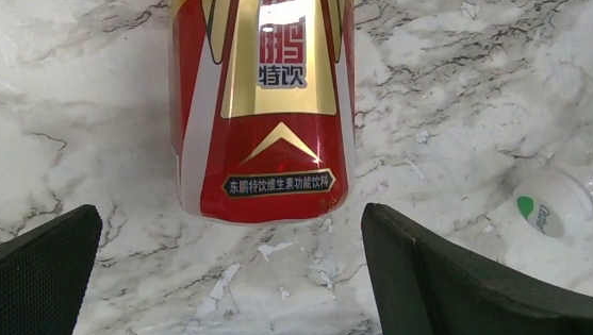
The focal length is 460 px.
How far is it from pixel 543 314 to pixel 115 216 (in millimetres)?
180

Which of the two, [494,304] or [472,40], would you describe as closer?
[494,304]

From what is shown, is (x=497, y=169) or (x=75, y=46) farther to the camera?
(x=497, y=169)

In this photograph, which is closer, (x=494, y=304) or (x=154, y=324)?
(x=494, y=304)

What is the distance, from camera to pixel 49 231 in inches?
4.33

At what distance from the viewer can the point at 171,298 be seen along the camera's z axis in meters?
0.222

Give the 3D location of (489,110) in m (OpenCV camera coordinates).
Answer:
(0.104, -0.031, 0.260)

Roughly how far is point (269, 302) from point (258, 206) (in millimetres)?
104

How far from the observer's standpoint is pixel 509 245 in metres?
0.287

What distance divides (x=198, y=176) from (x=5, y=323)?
76 mm

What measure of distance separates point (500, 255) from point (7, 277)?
0.883 feet

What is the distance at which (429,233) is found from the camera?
4.73 inches

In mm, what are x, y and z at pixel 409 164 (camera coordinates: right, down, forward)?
(59, -2, 251)

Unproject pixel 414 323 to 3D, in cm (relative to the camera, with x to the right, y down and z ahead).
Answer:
(2.7, 3.6, 11.0)

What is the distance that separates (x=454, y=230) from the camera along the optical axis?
271mm

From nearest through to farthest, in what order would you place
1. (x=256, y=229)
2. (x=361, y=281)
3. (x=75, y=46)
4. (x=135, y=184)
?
(x=75, y=46)
(x=135, y=184)
(x=256, y=229)
(x=361, y=281)

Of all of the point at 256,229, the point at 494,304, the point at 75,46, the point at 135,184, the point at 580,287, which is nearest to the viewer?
the point at 494,304

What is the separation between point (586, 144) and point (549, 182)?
0.236 ft

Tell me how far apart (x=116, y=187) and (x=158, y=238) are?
31 mm

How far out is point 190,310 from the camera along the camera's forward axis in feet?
0.745

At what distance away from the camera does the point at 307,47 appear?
0.148 metres

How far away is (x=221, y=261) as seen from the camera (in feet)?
0.744

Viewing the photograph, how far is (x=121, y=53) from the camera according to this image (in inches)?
7.47
